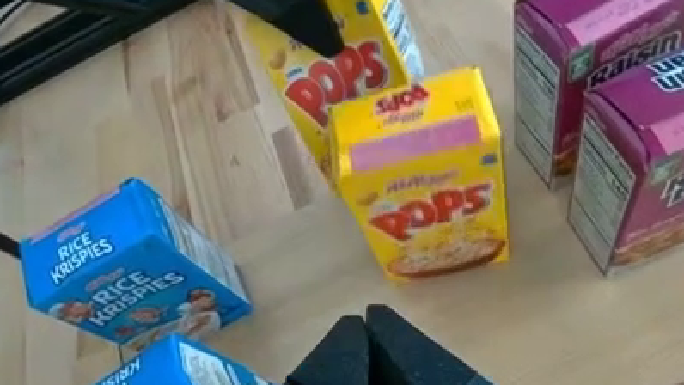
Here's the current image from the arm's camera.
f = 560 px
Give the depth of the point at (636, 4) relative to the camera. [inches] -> 9.7
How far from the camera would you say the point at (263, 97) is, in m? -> 0.519
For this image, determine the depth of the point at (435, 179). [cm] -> 25.2
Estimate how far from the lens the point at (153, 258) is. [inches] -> 10.8
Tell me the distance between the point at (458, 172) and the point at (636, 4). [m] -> 0.101
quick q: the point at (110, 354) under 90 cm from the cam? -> yes
